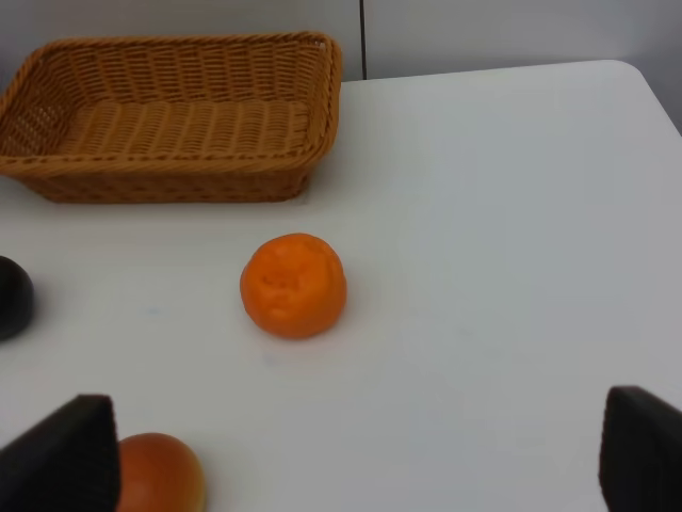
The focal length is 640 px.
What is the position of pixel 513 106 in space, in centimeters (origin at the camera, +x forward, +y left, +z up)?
(61.8, -16.7, 14.8)

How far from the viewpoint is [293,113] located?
0.637m

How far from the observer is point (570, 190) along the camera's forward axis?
0.531 m

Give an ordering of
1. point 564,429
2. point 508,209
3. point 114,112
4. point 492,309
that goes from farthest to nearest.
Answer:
point 114,112
point 508,209
point 492,309
point 564,429

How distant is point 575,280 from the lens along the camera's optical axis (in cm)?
46.6

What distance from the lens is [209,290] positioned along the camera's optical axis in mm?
489

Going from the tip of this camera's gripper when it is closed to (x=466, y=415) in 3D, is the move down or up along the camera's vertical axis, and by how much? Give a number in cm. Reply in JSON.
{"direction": "down", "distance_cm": 6.5}

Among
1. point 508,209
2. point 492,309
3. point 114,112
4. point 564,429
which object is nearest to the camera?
point 564,429

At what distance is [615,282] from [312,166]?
0.238 meters

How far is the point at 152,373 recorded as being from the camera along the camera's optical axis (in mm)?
441

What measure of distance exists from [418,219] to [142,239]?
228mm

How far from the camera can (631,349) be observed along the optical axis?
1.387 ft

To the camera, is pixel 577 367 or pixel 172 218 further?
pixel 172 218

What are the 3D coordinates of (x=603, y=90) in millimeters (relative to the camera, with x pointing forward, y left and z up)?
(623, -254, 164)

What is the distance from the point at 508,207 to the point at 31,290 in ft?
1.220

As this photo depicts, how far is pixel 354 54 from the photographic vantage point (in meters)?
0.657

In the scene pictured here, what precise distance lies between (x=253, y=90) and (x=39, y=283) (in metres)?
0.278

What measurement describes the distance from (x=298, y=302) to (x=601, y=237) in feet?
0.798

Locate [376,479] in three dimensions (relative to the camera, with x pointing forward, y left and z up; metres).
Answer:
(0.377, -0.022, -0.128)

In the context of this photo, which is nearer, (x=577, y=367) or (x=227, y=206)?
(x=577, y=367)

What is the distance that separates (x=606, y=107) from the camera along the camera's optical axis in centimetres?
60.4

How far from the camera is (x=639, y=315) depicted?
44.1 cm

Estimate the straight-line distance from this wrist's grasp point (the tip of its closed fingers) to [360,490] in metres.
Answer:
0.273

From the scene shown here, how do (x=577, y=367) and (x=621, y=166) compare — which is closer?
(x=577, y=367)

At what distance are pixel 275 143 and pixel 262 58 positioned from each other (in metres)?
0.087

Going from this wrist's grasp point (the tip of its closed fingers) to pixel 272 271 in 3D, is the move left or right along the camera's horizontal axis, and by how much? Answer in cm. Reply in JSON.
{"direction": "left", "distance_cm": 4.9}

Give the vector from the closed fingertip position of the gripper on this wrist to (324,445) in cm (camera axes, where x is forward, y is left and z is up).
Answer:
(27.5, 1.4, -8.2)
